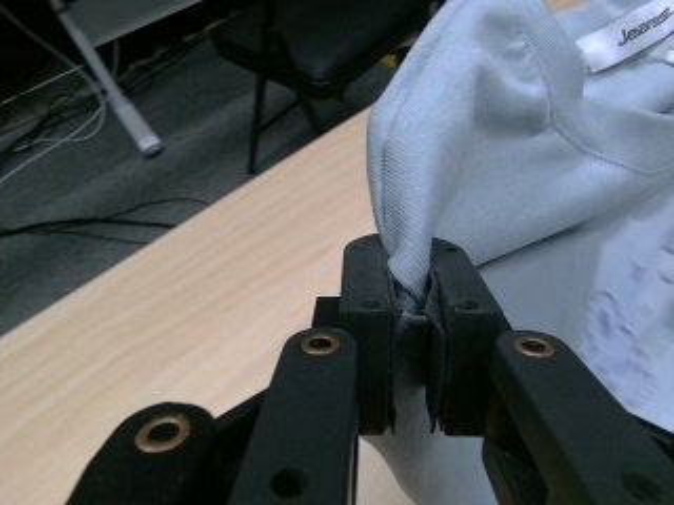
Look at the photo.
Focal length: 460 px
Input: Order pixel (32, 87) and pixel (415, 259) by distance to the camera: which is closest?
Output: Pixel (415, 259)
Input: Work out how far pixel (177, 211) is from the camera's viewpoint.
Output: 1.54 metres
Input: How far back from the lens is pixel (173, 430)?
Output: 0.06 metres
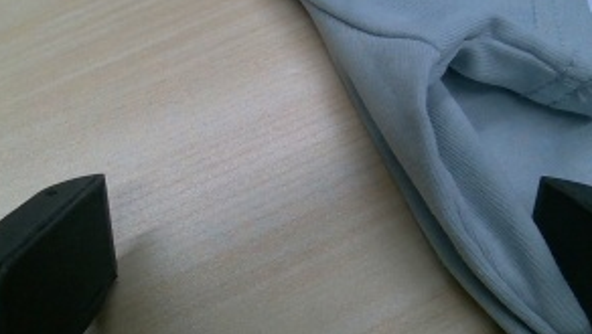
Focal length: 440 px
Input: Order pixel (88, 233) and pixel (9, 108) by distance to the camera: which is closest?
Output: Pixel (88, 233)
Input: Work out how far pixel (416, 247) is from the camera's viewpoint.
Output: 0.10 metres
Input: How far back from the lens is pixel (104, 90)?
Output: 0.12 metres
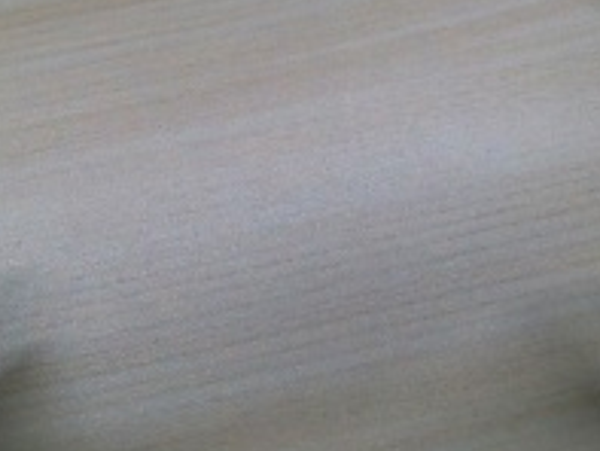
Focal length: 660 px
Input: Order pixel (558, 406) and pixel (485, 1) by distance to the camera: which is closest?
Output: Pixel (558, 406)
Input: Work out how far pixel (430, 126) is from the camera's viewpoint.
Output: 0.12 metres
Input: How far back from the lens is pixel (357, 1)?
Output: 0.14 metres
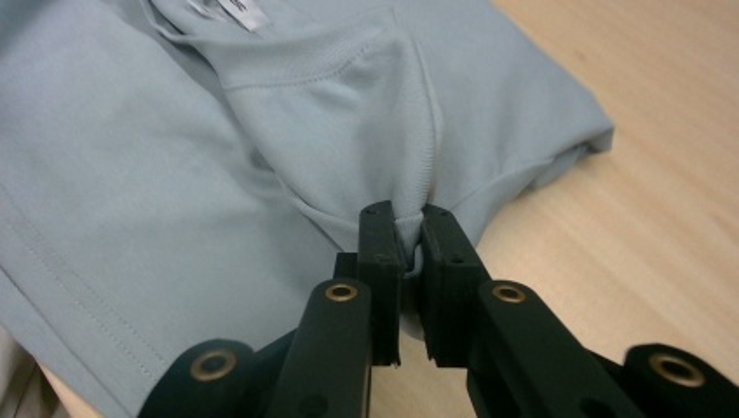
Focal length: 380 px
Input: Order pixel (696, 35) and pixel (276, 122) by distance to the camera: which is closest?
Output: Pixel (276, 122)
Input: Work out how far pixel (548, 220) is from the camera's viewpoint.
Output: 0.18 metres
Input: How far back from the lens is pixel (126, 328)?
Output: 0.11 metres
